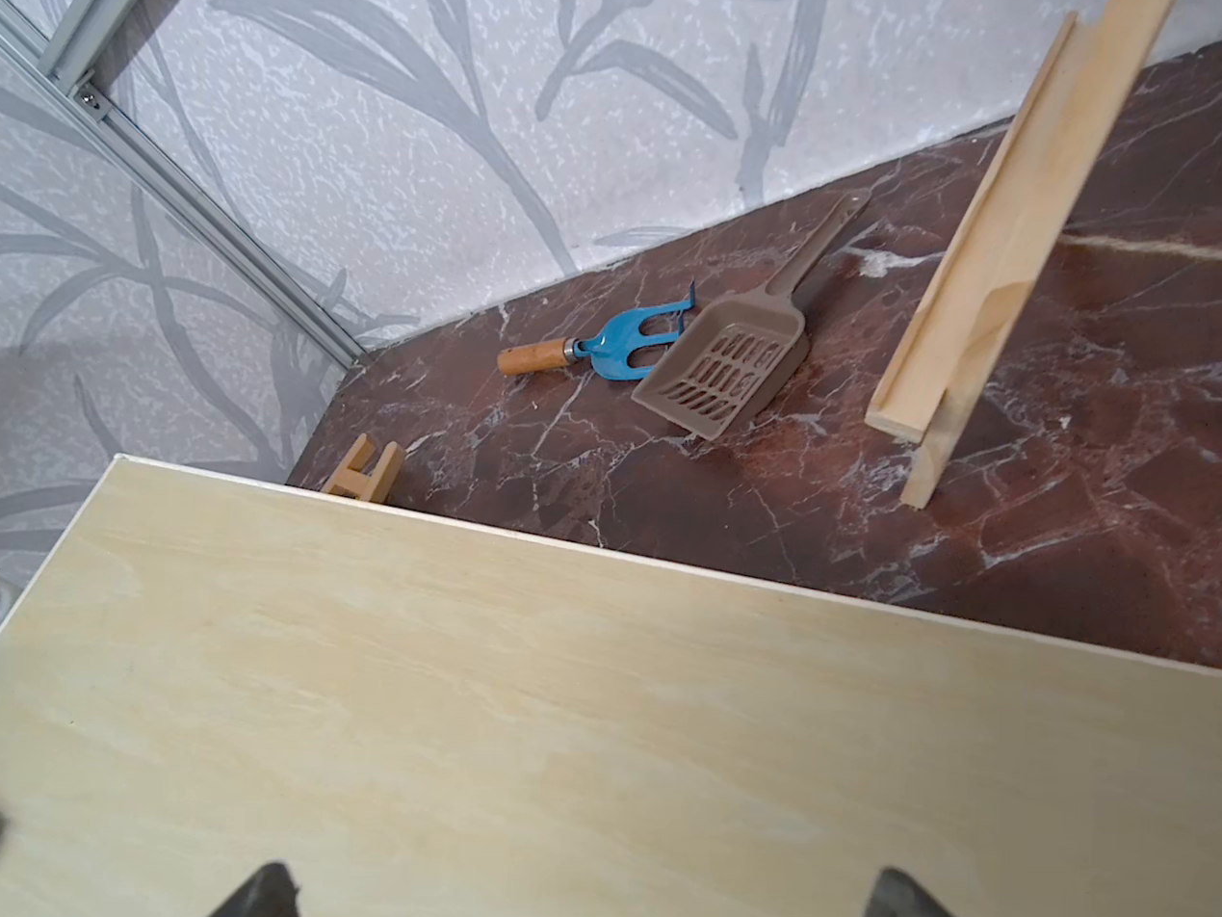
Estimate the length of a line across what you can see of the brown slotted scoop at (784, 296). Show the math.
True size ≈ 18.8 cm
Opposite edges: (678, 423), (866, 201)
Apparent size = √((866 - 678)² + (423 - 201)²) = 291 px
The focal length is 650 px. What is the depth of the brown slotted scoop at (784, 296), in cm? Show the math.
Depth = focal length · true size / apparent size = 650 · 18.8 / 291 = 42.0 cm
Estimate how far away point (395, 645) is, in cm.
24.4
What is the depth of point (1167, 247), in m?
0.318
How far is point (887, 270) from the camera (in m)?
0.414
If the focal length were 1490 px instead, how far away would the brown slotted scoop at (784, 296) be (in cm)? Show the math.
Depth = focal length · true size / apparent size = 1490 · 18.8 / 291 = 96.3 cm
